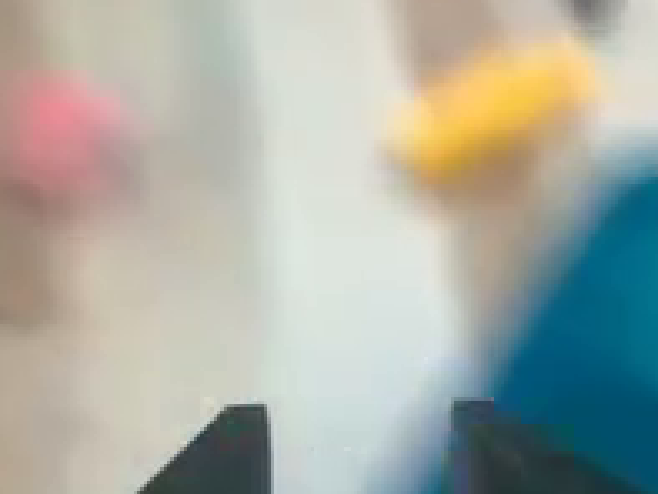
Prompt: What's the depth of the spot at pixel x=302, y=55 in this frame?
Response: 306 millimeters.

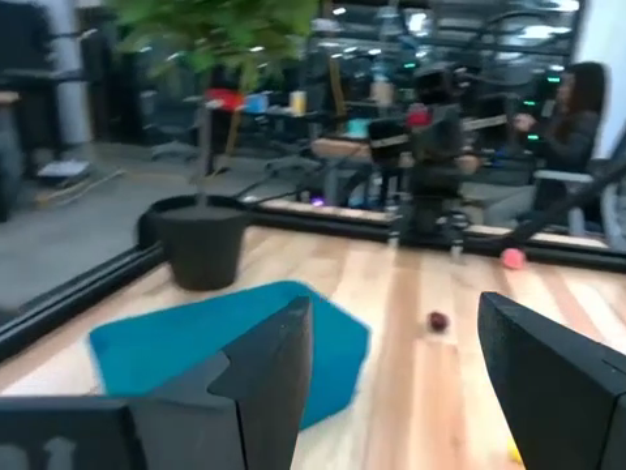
Prompt: What's the depth of the spot at pixel x=101, y=41 in this frame?
Response: 4479 millimeters.

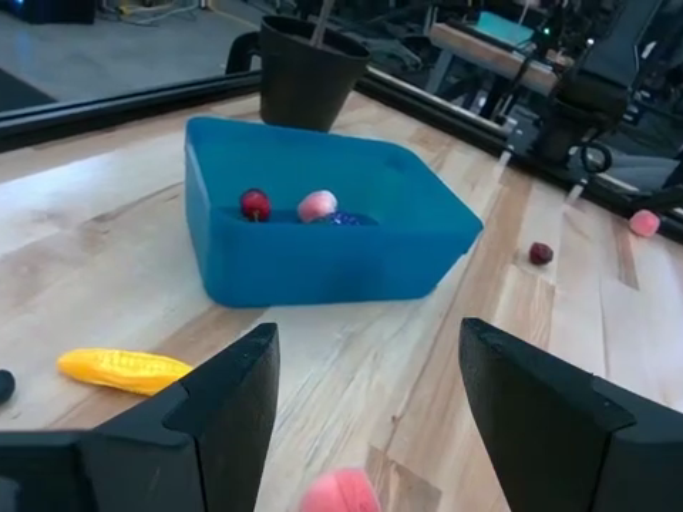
Prompt: What's the depth of the spot at pixel x=172, y=369 in this frame?
Response: 211 millimeters.

